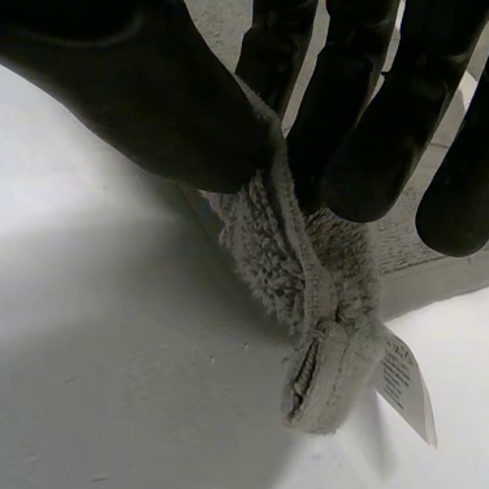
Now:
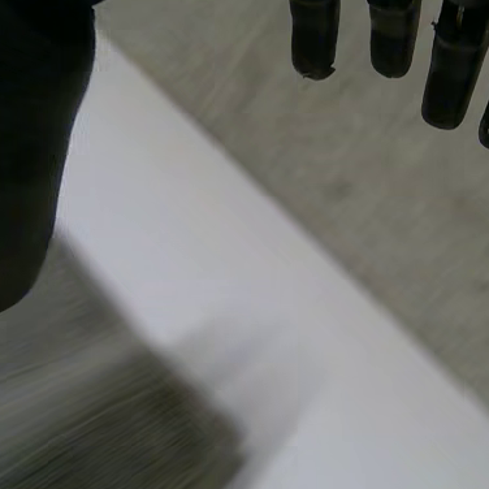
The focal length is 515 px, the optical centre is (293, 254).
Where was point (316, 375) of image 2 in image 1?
out of view
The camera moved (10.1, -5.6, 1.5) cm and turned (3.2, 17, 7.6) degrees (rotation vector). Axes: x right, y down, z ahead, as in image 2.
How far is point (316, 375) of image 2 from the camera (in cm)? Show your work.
In image 1: out of view, so can't triangulate
Depth by eye: about 41.7 cm
